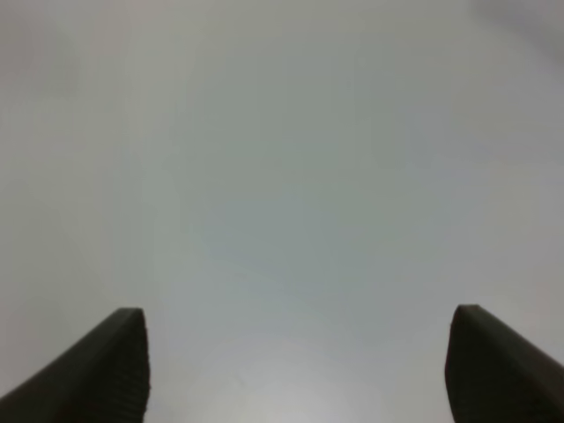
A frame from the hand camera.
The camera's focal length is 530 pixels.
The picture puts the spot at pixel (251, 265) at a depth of 10.0 inches.
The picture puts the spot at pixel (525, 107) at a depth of 9.9 inches.
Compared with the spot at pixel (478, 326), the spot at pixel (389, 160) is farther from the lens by 5.5 inches.
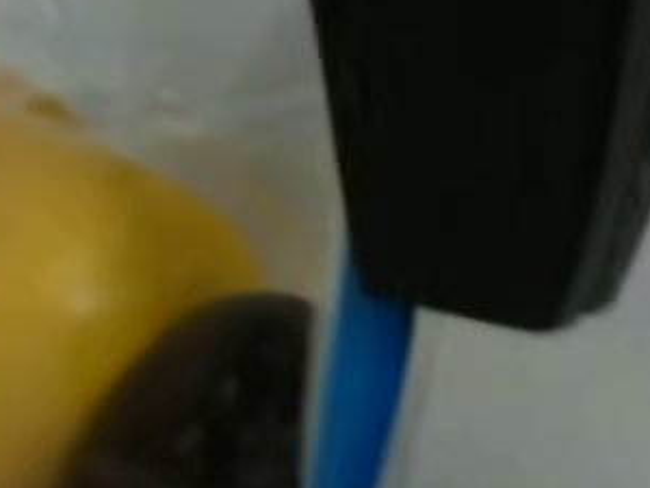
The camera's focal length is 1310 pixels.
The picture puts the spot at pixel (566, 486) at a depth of 9.0 inches.
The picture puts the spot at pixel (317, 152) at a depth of 10.8 inches.
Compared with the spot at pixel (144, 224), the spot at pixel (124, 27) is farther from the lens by 3.5 inches.
